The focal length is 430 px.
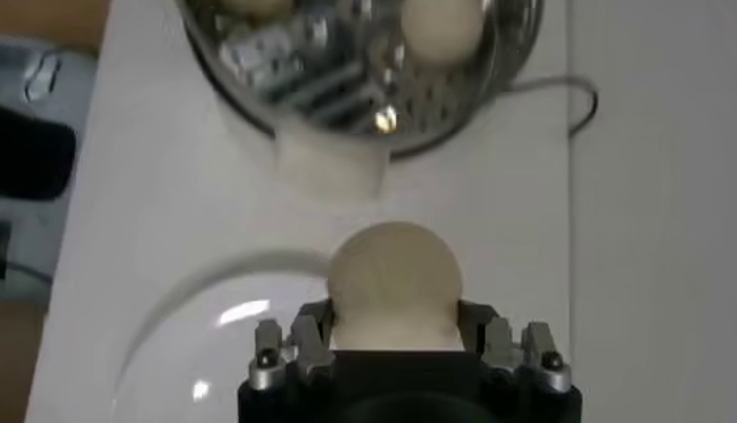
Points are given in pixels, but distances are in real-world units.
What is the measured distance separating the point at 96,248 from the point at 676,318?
71.8 centimetres

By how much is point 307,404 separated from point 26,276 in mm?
971

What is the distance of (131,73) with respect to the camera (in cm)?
49.4

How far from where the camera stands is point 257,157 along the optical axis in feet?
1.655

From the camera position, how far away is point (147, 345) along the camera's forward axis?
17.63 inches

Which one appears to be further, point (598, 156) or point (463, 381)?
point (598, 156)

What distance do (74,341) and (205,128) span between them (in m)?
0.260

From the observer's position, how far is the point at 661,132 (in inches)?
24.24

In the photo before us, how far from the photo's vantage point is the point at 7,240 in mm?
850

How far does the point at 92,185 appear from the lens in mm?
466

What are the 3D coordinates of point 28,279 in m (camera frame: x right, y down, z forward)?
(-0.671, 0.134, 0.849)

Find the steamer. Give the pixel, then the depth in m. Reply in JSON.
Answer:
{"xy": [514, 56], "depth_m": 0.365}

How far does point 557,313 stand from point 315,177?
351 millimetres

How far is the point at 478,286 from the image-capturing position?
0.531 m

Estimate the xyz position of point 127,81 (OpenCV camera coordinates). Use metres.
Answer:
(-0.276, -0.149, 0.491)

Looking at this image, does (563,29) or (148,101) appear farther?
(563,29)

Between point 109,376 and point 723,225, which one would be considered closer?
point 109,376

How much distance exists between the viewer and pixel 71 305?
44.3 cm
